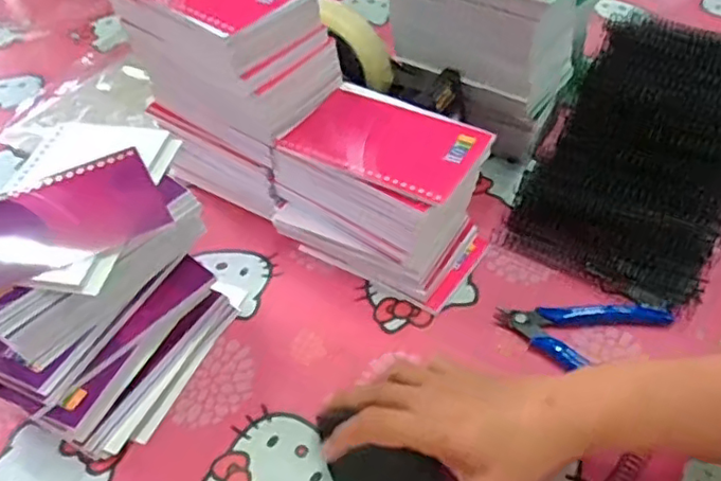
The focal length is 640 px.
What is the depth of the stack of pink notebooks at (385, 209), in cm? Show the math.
Edge pixels: (276, 140), (476, 236)
Real size ≈ 17.1 cm
Size in pixels = √((476 − 276)² + (236 − 140)²) = 222 px
Depth = focal length × real size / size in pixels = 640 × 17.1 / 222 = 49.3 cm
